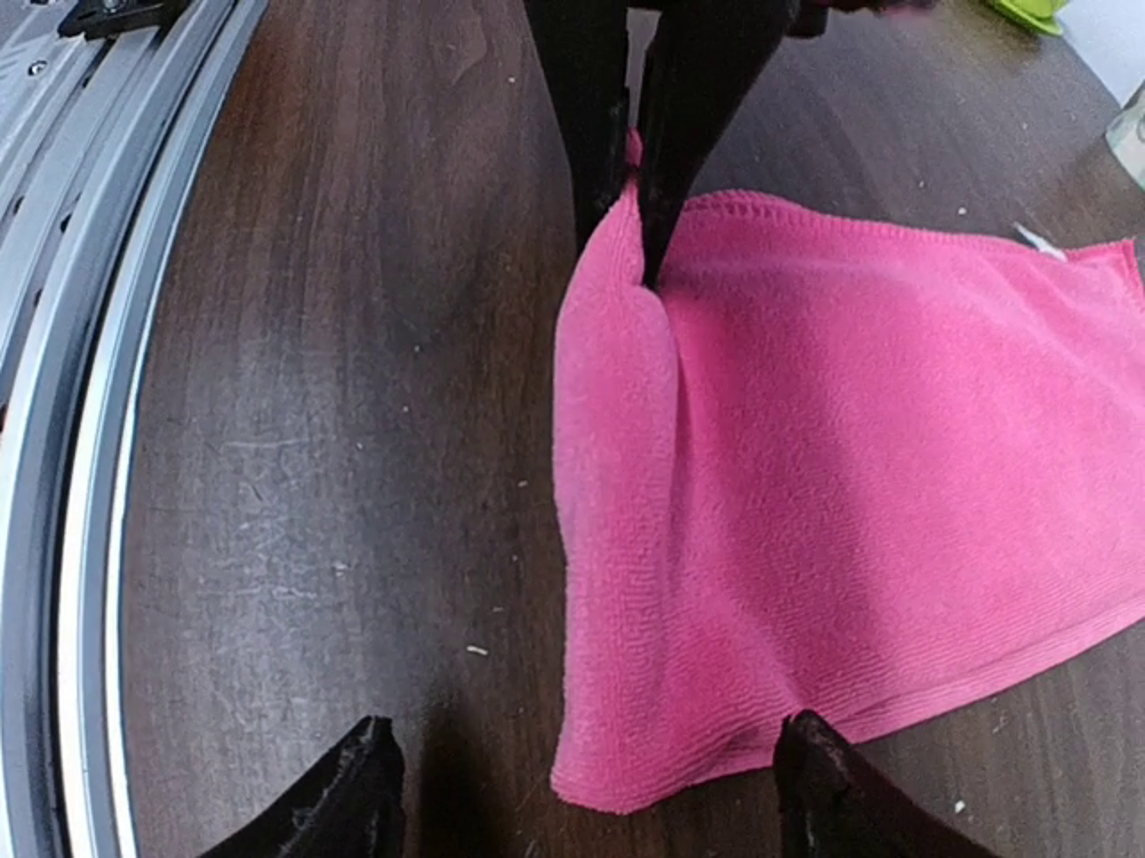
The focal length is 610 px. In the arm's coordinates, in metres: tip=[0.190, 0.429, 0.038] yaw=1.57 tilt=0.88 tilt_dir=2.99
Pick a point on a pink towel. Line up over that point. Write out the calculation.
Pink towel: at (852, 451)
Spot straight below the gripper: (591, 749)
Error right in the image ≈ 0.069 m
Error up in the image ≈ 0.064 m
Image right, in the arm's axes = (cos(yaw), sin(yaw)) = (cos(1.57), sin(1.57)) = (0.001, 1.000)
Image up, in the arm's axes = (-sin(yaw), cos(yaw)) = (-1.000, 0.001)
Move = error right × image right + error up × image up = 0.069 × (0.001, 1.000) + 0.064 × (-1.000, 0.001) = (-0.064, 0.069) m
Target = tip + move = (0.190, 0.429) + (-0.064, 0.069) = (0.126, 0.498) m
Length of the move = √((-0.064)² + 0.069²) = 0.094 m
Lined up already (within 0.02 m)? 0.094 ≥ 0.02, so no
